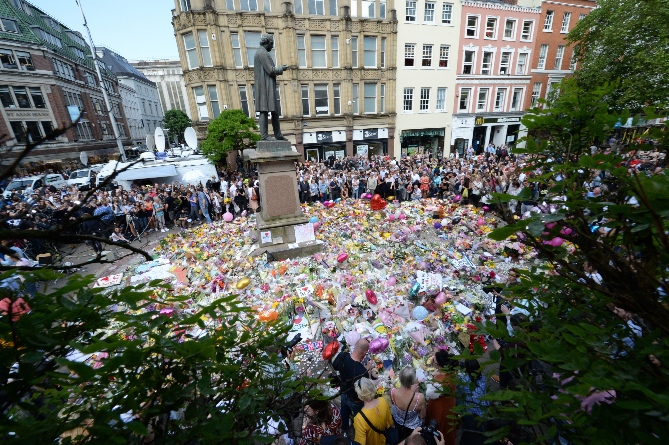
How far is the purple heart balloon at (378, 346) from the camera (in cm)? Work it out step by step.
Opposite edges: (369, 345), (389, 345)
True size: about 33.8 cm
Size in pixels = 389 - 369 = 20 px
Focal length: about 270 px
Distance = focal length * true size / size in pixels = 270 * 33.8 / 20 = 456.3 cm
